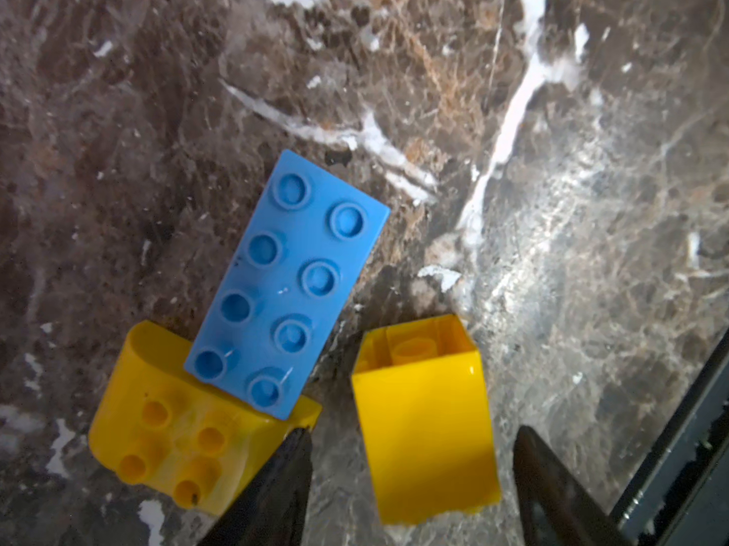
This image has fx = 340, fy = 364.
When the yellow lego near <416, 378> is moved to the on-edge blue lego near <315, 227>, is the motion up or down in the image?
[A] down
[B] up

B

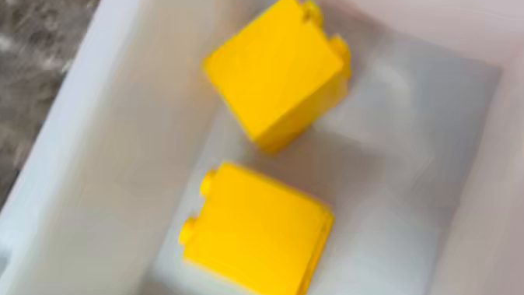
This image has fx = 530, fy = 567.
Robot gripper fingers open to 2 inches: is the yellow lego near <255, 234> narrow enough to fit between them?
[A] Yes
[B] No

A

